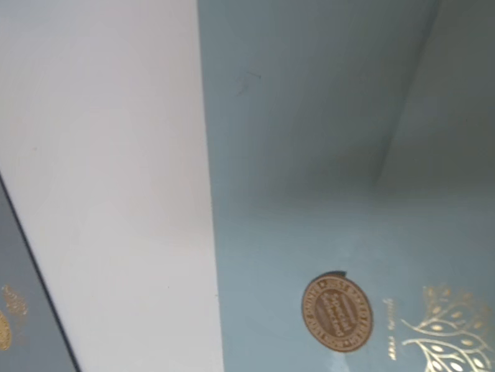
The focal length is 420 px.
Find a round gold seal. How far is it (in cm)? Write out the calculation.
Location: (337, 313)
Edge pixels: (314, 336), (361, 289)
Size in pixels = √((361 - 314)² + (336 - 289)²) = 66 px
Physical size ≈ 2.5 cm
Distance from the camera = focal length × physical size / size in pixels = 420 × 2.5 / 66 = 15.9 cm
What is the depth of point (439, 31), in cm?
11.7
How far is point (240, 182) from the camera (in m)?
0.157
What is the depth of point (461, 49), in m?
0.115
